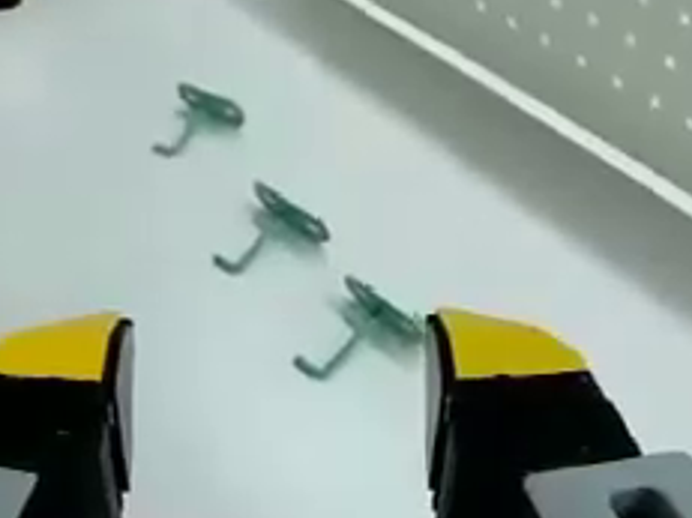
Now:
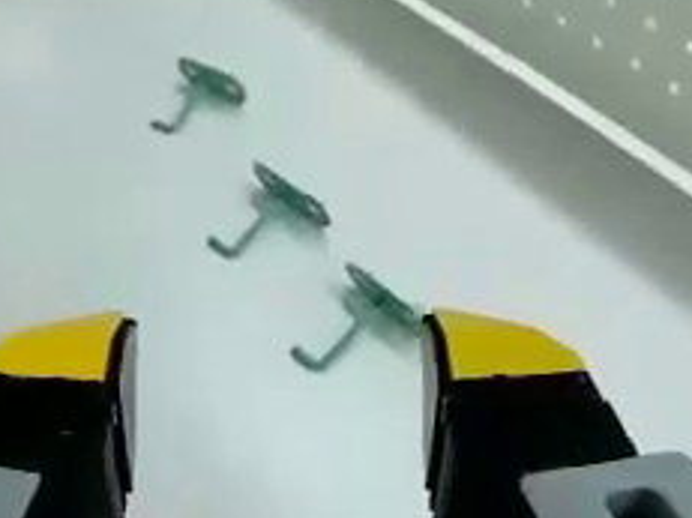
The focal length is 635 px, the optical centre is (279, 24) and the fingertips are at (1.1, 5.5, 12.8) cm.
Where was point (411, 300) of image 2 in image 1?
[408, 311]
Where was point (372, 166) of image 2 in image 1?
[371, 186]
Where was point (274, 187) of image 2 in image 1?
[274, 205]
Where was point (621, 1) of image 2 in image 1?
[602, 19]
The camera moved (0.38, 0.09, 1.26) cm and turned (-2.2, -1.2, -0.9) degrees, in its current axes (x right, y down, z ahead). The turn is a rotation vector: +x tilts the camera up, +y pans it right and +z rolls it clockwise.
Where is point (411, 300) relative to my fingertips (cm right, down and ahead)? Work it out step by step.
In image 1: (408, 311)
Lens distortion: too large to triangulate
Estimated depth ≈ 23.7 cm
Right of the camera ≈ 5.4 cm
Down from the camera ≈ 11.2 cm
Offset = (right, down, depth) − fingertips = (5.4, 11.2, 23.7) − (1.1, 5.5, 12.8) = (4.3, 5.7, 10.9) cm
Between the fingers? no
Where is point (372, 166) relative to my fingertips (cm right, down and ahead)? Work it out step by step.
In image 1: (371, 186)
Lens distortion: small
With the camera's turn undone = (371, 186) rotated by (2.2, 1.2, 0.9) degrees = (381, 162)
Parallax in x = 381 − 372 = 9 px, too small to triangulate
Estimated depth ≈ 30.6 cm
Right of the camera ≈ 4.6 cm
Down from the camera ≈ 7.0 cm
Offset = (right, down, depth) − fingertips = (4.6, 7.0, 30.6) − (1.1, 5.5, 12.8) = (3.5, 1.5, 17.8) cm
Between the fingers? no
